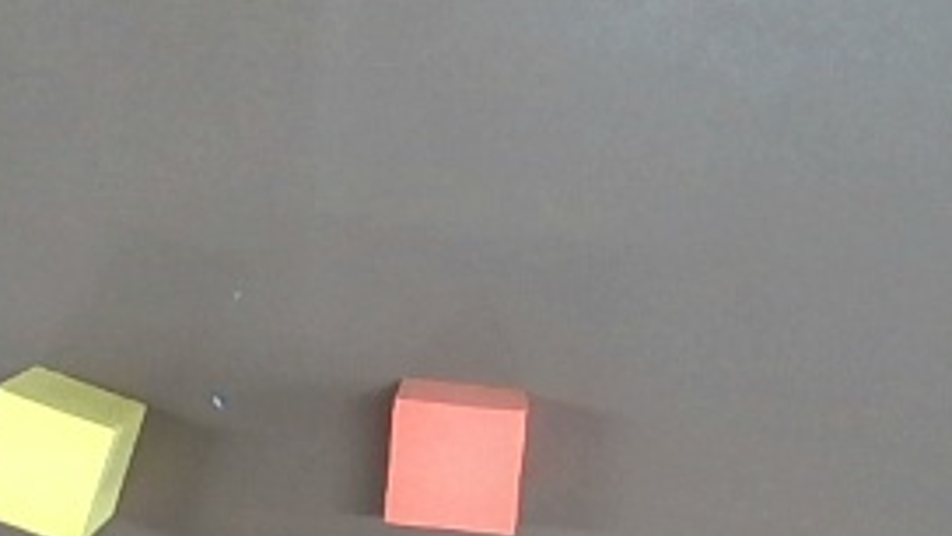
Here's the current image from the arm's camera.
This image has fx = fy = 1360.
### Q: distance between the orange cube near (460, 432) and the yellow cube near (54, 450)?
approximately 0.190 m

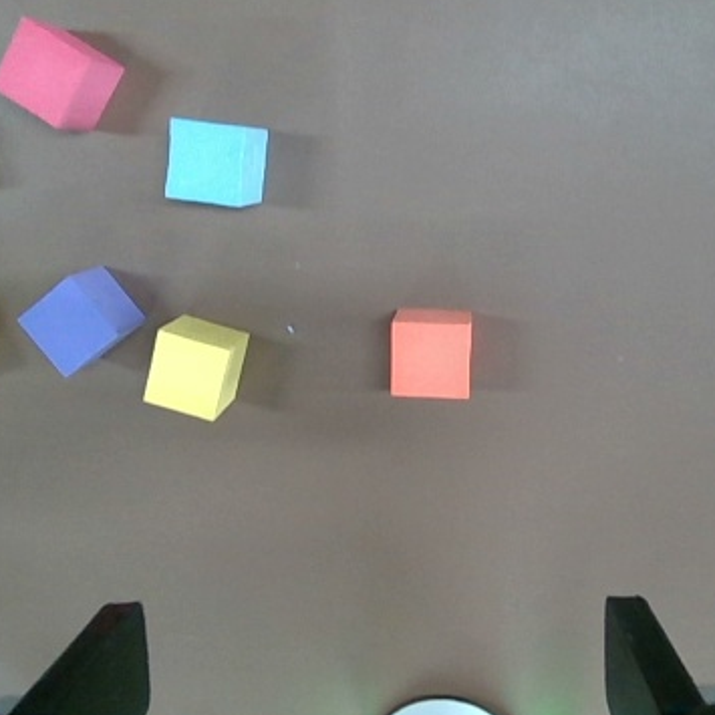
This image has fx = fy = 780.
### Q: distance between the purple block near (81, 321) and the yellow block near (196, 361)?
approximately 0.097 m

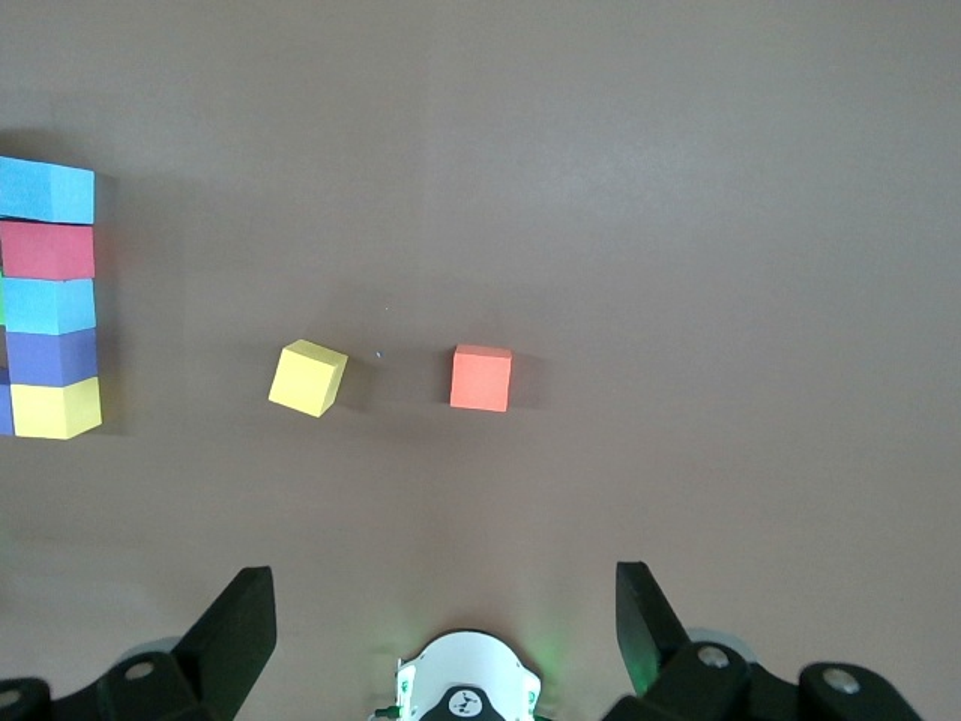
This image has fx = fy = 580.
### Q: distance between the light blue block near (41, 307) and the yellow cube near (308, 374)?
approximately 0.301 m

